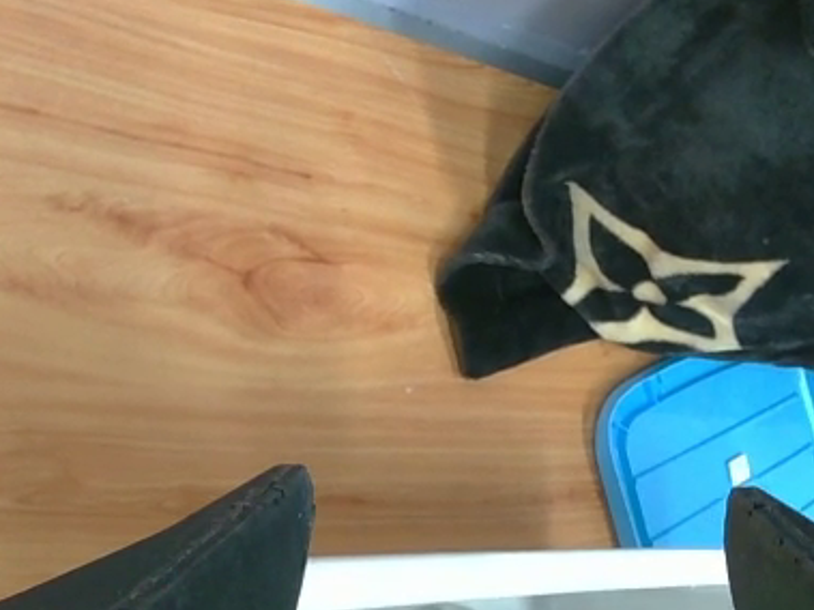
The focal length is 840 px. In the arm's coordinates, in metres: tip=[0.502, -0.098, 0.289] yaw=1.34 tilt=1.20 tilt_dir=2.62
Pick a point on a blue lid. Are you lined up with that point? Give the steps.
Blue lid: at (692, 430)
Going straight down, the gripper lands at: (146, 534)
Gap right in the image ≈ 0.337 m
Gap up in the image ≈ 0.088 m
Image right, in the arm's axes = (cos(yaw), sin(yaw)) = (cos(1.34), sin(1.34)) = (0.229, 0.973)
Image up, in the arm's axes = (-sin(yaw), cos(yaw)) = (-0.973, 0.229)
Move = gap right * image right + gap up * image up = 0.337 * (0.229, 0.973) + 0.088 * (-0.973, 0.229) = (-0.008, 0.348) m
Target = tip + move = (0.502, -0.098) + (-0.008, 0.348) = (0.494, 0.250) m
Distance to move = sqrt((-0.008)^2 + 0.348^2) = 0.348 m
Lined up (within 0.02 m)? 0.348 >= 0.02, so no
